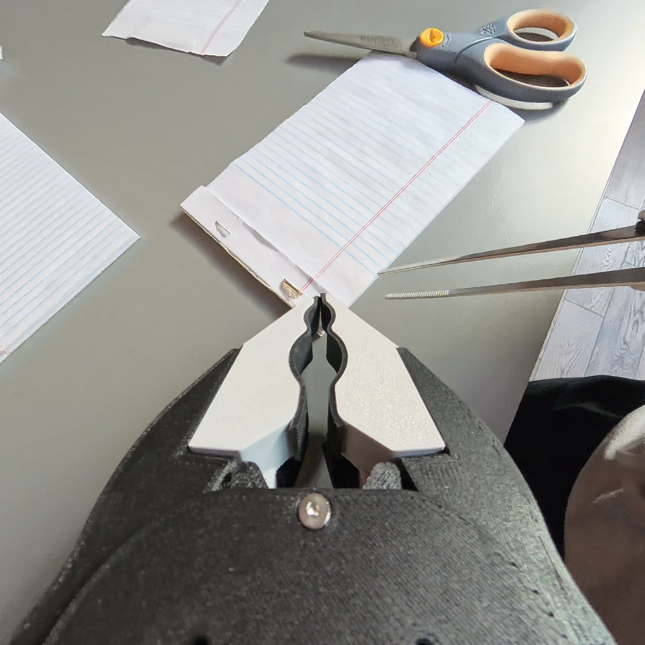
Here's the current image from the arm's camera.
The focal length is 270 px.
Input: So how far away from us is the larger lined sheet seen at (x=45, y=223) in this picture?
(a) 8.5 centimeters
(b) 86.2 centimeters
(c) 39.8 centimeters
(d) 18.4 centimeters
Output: (d) 18.4 centimeters
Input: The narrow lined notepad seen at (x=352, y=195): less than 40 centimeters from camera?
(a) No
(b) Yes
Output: (b) Yes
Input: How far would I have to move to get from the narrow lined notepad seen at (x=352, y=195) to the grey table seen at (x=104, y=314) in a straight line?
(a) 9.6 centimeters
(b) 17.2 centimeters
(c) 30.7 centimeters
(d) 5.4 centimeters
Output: (b) 17.2 centimeters
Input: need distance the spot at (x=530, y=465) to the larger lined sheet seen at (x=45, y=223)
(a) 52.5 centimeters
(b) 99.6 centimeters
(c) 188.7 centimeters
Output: (a) 52.5 centimeters
